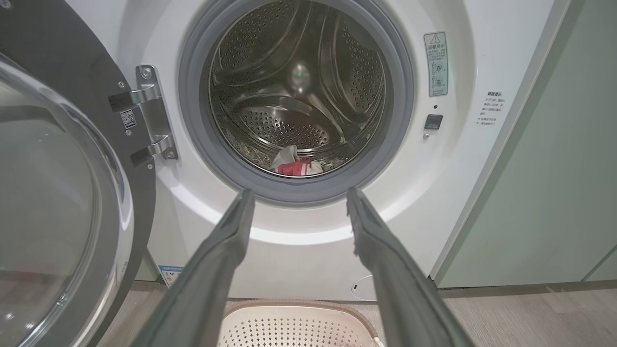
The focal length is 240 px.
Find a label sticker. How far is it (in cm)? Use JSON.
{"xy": [435, 45], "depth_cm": 29.9}
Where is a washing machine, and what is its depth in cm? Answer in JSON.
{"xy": [185, 86], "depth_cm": 32.8}
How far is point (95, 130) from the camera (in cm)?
19.2
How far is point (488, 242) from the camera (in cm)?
47.8
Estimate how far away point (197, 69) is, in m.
0.317
